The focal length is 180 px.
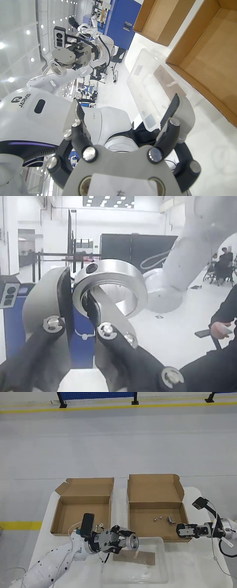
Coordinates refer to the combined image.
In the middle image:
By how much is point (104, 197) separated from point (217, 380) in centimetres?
726.2

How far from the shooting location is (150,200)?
23.797ft

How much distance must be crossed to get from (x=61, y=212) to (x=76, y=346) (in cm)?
663.8

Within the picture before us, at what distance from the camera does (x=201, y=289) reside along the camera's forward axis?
5849 millimetres

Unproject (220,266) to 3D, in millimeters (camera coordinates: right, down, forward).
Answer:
(3170, -873, 6304)

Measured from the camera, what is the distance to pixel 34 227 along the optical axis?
640.9 cm

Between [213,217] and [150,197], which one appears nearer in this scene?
[213,217]

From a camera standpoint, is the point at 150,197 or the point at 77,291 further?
the point at 150,197

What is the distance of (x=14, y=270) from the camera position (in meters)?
5.780

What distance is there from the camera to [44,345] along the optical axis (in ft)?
0.266

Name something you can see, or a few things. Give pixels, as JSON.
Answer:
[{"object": "ring", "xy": [112, 275]}]

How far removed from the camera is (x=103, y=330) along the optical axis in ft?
0.312

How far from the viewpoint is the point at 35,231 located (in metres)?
6.423

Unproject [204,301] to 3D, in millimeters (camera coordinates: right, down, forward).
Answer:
(1954, 174, 4621)

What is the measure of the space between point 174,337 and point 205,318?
3.801 feet

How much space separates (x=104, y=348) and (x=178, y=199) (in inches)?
338.47

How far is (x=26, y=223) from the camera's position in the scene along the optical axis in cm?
625.4

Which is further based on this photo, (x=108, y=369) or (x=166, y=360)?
(x=166, y=360)
